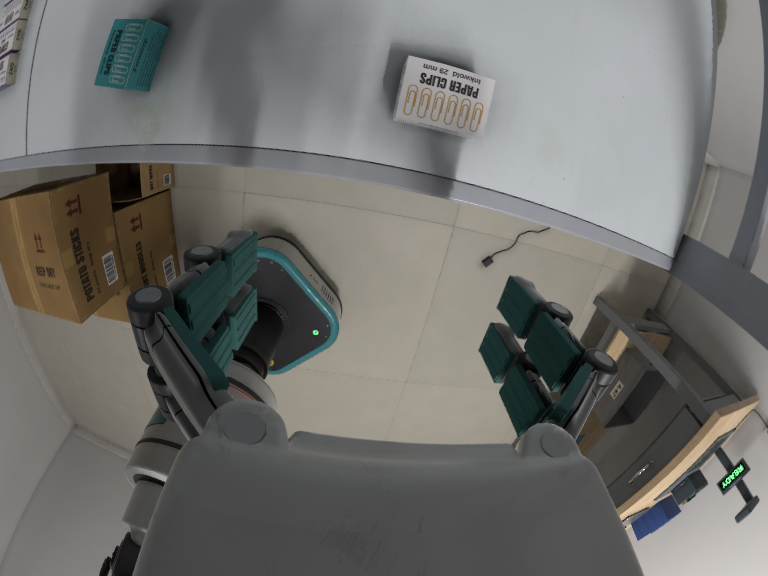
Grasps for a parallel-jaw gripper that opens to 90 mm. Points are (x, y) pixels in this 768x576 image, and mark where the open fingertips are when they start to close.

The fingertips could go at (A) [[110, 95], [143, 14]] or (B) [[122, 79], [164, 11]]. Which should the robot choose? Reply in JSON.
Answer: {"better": "A", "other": "finger_hits_object"}

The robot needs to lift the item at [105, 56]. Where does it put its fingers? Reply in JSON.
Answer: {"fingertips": [[137, 108], [142, 8]]}

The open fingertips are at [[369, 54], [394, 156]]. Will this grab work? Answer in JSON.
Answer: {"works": false, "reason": "slips"}

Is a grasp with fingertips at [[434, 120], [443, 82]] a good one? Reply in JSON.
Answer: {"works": false, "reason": "too_narrow"}

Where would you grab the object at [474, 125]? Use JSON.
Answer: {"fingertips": [[428, 145], [448, 58]]}

